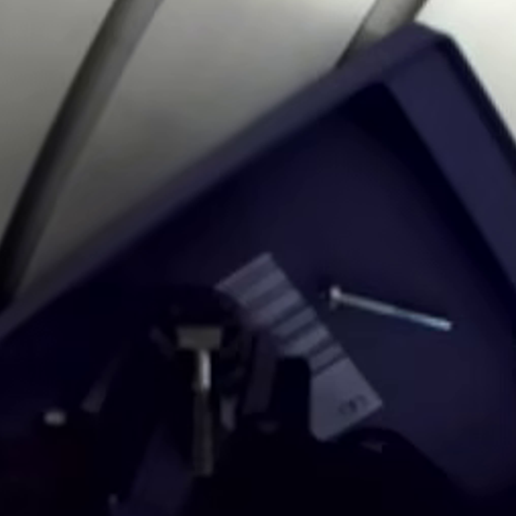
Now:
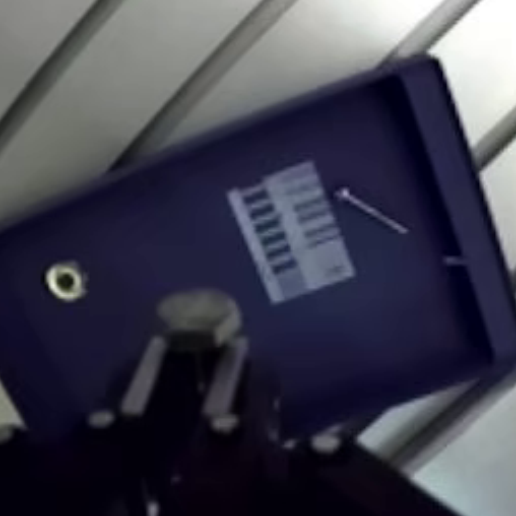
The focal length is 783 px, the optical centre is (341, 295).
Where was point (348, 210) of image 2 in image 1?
[348, 315]
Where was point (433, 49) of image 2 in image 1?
[428, 13]
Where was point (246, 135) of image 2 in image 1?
[152, 234]
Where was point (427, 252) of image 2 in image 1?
[492, 342]
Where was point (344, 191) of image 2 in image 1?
[333, 291]
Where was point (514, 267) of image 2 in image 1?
out of view
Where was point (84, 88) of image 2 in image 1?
out of view
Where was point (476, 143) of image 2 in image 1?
out of view
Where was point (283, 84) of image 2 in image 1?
[190, 133]
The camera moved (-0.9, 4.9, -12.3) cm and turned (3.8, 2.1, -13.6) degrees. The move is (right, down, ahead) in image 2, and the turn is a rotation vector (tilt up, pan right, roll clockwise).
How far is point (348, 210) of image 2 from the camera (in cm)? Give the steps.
In image 1: (348, 315)
Lens distortion: small
Corrected for the turn = (348, 315) rotated by (-3.8, -2.1, 13.6) degrees = (308, 364)
Parallax in y = 364 − 210 = 154 px
Pixels from centre = 364 − 295 = 69 px
Depth = (focal length × move down − pixels from centre × move ahead) / parallax = (783 × 4.9 − 69 × (-12.3)) / 154 = (3836.7 − (-848.7)) / 154 = 4685.4 / 154 = 30.4 cm
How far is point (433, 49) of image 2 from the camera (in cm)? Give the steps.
In image 1: (428, 13)
Lens distortion: too large to triangulate
Depth ≈ 29.1 cm
